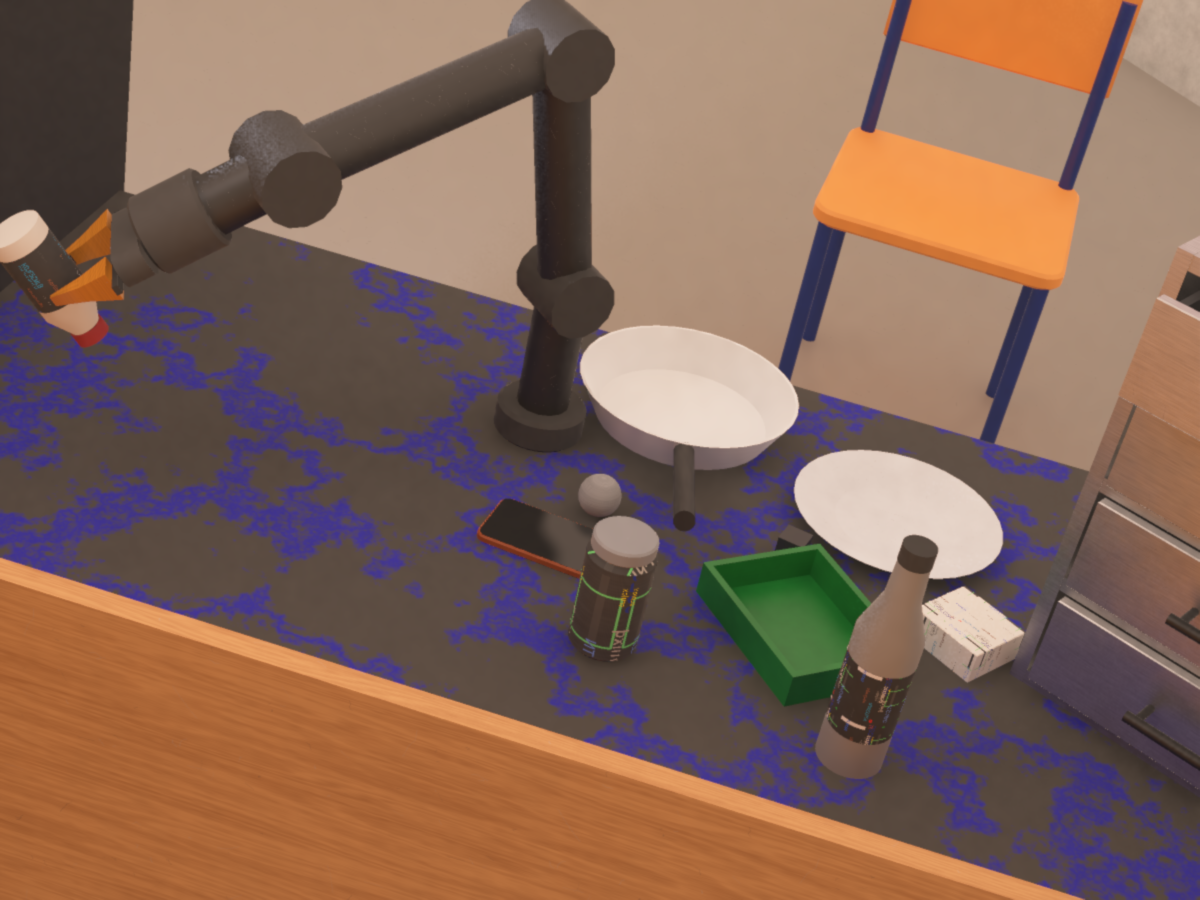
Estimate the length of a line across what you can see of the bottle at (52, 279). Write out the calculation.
Actual size ≈ 4.7 cm
Opposite edges: (29, 297), (74, 264)
Apparent size = √((74 − 29)² + (297 − 264)²) = 56 px
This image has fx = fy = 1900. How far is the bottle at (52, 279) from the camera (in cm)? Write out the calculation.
Depth = focal length × actual size ÷ apparent size = 1900 × 4.7 ÷ 56 = 159.5 cm
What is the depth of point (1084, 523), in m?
1.694
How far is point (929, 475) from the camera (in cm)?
203.8
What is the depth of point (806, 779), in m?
1.627
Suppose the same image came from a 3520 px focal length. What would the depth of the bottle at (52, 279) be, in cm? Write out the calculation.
Depth = focal length × actual size ÷ apparent size = 3520 × 4.7 ÷ 56 = 295.4 cm
